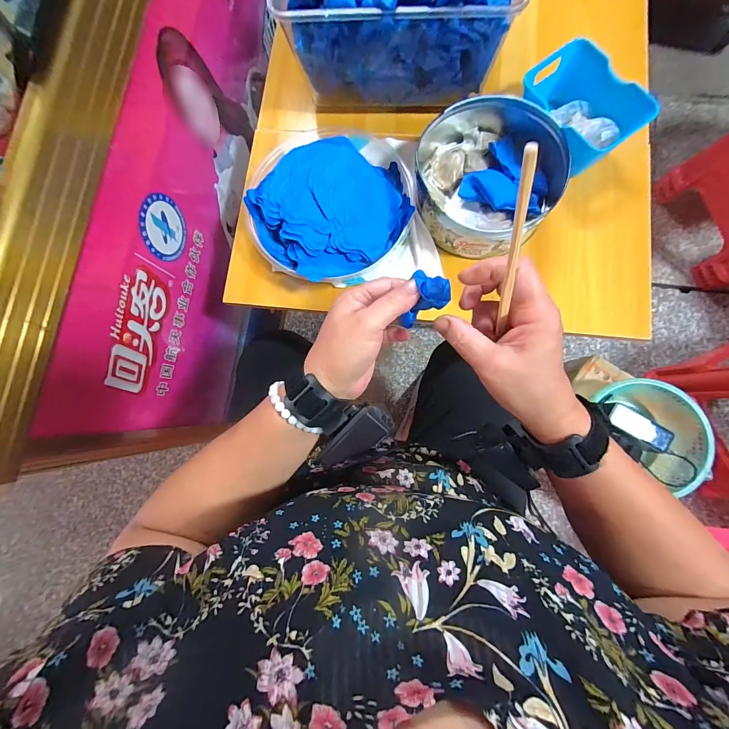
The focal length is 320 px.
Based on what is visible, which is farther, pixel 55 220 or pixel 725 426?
pixel 725 426

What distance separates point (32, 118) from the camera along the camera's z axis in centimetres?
28.8

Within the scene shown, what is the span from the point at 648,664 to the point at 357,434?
21.4 centimetres

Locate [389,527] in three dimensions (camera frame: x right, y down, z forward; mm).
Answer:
(18, 119, 235)

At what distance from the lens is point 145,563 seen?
22.9 centimetres

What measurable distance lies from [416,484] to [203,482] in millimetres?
196

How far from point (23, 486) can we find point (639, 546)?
1.36 metres

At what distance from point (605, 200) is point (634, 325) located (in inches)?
7.29

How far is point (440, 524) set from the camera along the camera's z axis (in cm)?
23.8

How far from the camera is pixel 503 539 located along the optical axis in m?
0.22

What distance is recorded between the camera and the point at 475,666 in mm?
169

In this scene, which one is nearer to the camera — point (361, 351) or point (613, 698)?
point (613, 698)

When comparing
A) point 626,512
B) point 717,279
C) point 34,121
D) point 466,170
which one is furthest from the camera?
point 717,279

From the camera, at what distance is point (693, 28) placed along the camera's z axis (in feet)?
3.05

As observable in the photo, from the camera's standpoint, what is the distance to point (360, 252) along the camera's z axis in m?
0.44

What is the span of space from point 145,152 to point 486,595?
2.495 feet

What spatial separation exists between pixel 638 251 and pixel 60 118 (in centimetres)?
67.9

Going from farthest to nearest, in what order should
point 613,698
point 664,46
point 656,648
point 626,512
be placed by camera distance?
point 664,46
point 626,512
point 656,648
point 613,698

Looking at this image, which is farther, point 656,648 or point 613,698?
point 656,648

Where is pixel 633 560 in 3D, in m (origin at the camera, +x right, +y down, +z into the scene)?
(0.210, 0.153, 0.250)

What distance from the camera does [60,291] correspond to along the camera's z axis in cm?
32.3

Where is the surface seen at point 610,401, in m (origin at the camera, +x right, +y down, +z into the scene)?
(0.554, 0.083, 0.724)

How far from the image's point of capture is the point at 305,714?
0.463 ft
